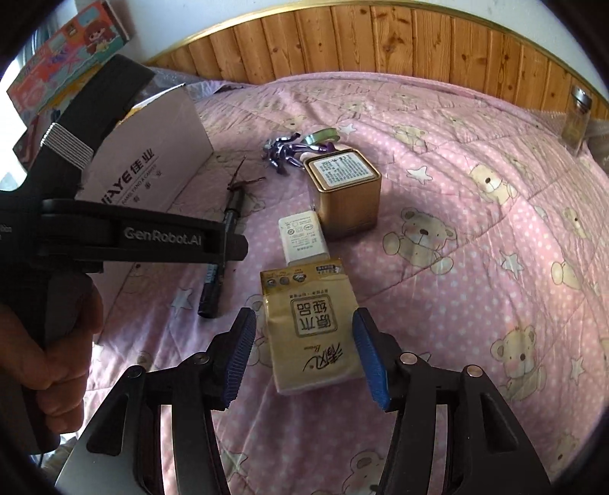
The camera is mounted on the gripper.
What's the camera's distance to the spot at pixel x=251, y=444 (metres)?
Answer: 0.105m.
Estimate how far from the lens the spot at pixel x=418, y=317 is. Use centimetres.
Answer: 13.6cm.
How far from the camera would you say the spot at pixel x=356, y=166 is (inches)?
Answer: 6.3in.
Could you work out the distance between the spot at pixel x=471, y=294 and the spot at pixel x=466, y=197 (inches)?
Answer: 4.1in.
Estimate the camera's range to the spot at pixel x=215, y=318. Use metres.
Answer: 0.159m.
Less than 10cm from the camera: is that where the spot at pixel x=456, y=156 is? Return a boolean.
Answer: False
